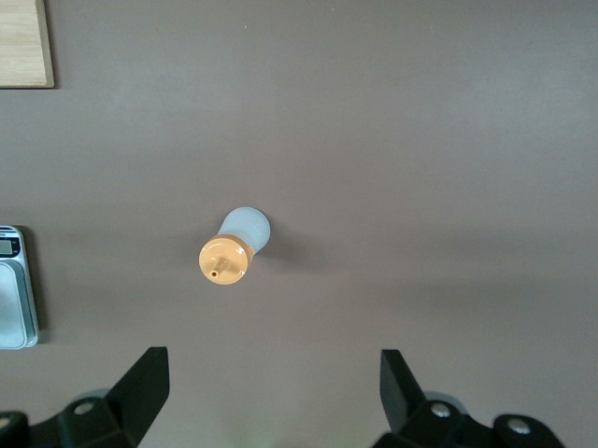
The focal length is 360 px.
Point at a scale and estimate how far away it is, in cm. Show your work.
Pixel: (20, 330)
Edges: (19, 231), (19, 348)
Apparent size = 348 − 231 = 117 px
Actual size ≈ 18.8 cm
Depth = focal length × actual size ÷ apparent size = 360 × 18.8 ÷ 117 = 57.8 cm
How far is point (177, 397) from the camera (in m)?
0.612
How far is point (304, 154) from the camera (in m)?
0.513
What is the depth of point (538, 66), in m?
0.473
